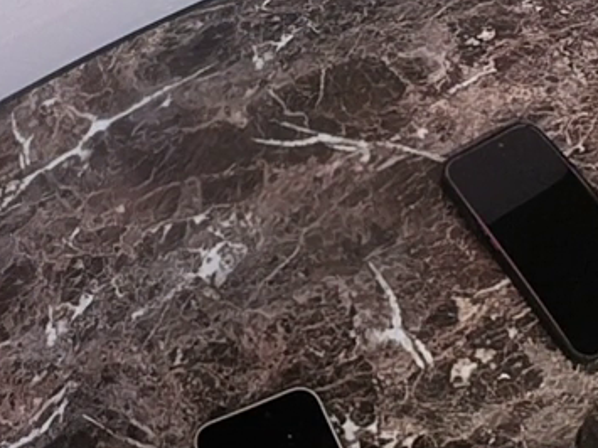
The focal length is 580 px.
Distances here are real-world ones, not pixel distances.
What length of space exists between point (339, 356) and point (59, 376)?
17.2 centimetres

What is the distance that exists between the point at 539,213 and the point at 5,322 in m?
0.349

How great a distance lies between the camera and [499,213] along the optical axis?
325 mm

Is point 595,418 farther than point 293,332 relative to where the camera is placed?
No

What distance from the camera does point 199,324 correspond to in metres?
0.334

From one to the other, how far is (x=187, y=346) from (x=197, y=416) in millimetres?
43

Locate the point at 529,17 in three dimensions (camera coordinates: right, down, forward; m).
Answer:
(0.182, -0.160, 0.410)

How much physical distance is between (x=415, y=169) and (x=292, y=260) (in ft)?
0.318

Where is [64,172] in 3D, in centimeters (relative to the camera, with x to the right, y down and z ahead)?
(-17.7, -3.6, 41.2)

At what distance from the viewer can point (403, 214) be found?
34.6cm

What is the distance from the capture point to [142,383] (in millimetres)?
321

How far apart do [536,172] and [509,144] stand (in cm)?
2.7

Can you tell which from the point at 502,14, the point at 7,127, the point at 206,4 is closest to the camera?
the point at 502,14

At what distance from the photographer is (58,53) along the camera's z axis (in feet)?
1.575

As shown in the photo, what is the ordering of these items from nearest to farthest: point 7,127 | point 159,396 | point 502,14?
point 159,396 < point 502,14 < point 7,127

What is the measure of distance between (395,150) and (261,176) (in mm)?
89

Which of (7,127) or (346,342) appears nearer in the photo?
(346,342)

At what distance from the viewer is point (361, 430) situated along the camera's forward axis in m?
0.288

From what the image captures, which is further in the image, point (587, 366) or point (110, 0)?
point (110, 0)

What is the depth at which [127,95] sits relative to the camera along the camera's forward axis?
1.446 feet

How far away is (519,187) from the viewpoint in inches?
13.02

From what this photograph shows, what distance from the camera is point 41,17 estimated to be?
44.7 cm

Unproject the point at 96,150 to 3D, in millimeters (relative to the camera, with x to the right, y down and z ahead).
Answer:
(-153, -53, 417)
